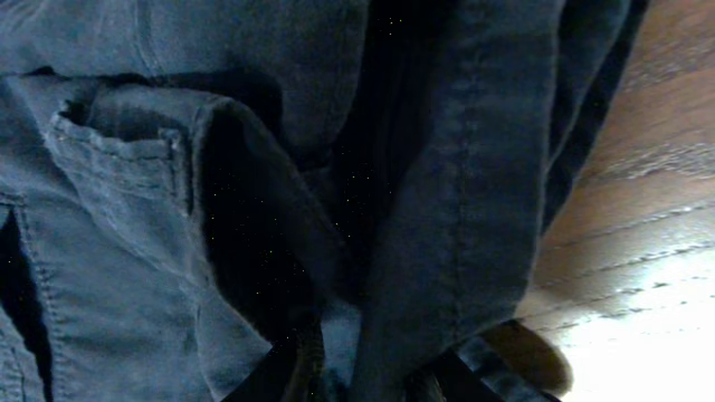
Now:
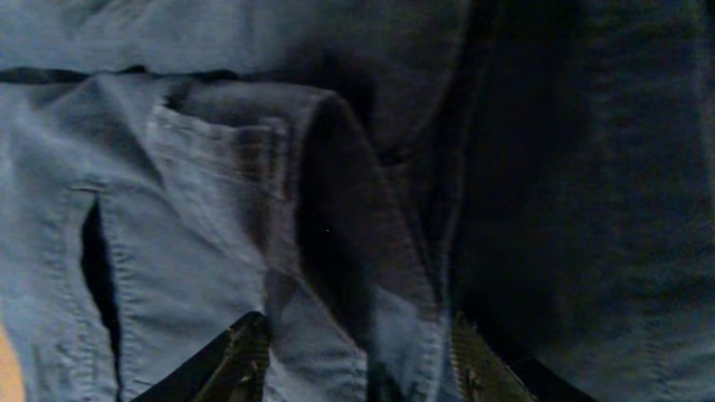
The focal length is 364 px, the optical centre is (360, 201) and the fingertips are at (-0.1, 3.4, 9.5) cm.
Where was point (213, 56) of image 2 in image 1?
[114, 57]
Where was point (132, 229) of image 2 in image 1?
[54, 244]
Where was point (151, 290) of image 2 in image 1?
[80, 309]
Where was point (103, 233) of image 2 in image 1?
[23, 250]
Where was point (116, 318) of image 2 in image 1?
[46, 341]
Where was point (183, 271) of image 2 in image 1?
[114, 287]
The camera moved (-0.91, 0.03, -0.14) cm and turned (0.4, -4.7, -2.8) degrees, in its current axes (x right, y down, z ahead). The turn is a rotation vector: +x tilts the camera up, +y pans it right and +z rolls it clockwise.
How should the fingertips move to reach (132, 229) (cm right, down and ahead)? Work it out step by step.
In image 1: (54, 244)
Lens distortion: small
Without the rotation = (54, 244) rotated by (-0.4, 4.7, 2.8) degrees = (100, 230)
Parallax in x = 100 − 132 = -32 px
Pixels from centre = 100 − 360 = -260 px
Depth = (focal length × move right − pixels from centre × move ahead) ÷ parallax = (364 × (-0.91) − (-260) × (-0.14)) ÷ (-32) = (-331.24 − 36.4) ÷ (-32) = -367.64 ÷ (-32) = 11.5 cm
Right of the camera = (x − centre x) × depth ÷ focal length = (132 − 360) × 11.5 ÷ 364 = -7.2 cm
Down from the camera = (y − centre y) × depth ÷ focal length = (229 − 201) × 11.5 ÷ 364 = 0.9 cm
Offset = (right, down, depth) − fingertips = (-7.2, 0.9, 11.5) − (-0.1, 3.4, 9.5) = (-7.1, -2.5, 2.0) cm
Would closing now pinch that exact spot? no
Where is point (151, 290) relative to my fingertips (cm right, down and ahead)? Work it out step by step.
In image 1: (80, 309)
Lens distortion: small
Without the rotation = (80, 309) rotated by (-0.4, 4.7, 2.8) degrees = (120, 293)
Parallax in x = 120 − 151 = -31 px
Pixels from centre = 120 − 360 = -240 px
Depth = (focal length × move right − pixels from centre × move ahead) ÷ parallax = (364 × (-0.91) − (-240) × (-0.14)) ÷ (-31) = (-331.24 − 33.6) ÷ (-31) = -364.84 ÷ (-31) = 11.8 cm
Right of the camera = (x − centre x) × depth ÷ focal length = (151 − 360) × 11.8 ÷ 364 = -6.8 cm
Down from the camera = (y − centre y) × depth ÷ focal length = (290 − 201) × 11.8 ÷ 364 = 2.9 cm
Offset = (right, down, depth) − fingertips = (-6.8, 2.9, 11.8) − (-0.1, 3.4, 9.5) = (-6.7, -0.5, 2.3) cm
Would closing now pinch that exact spot? no
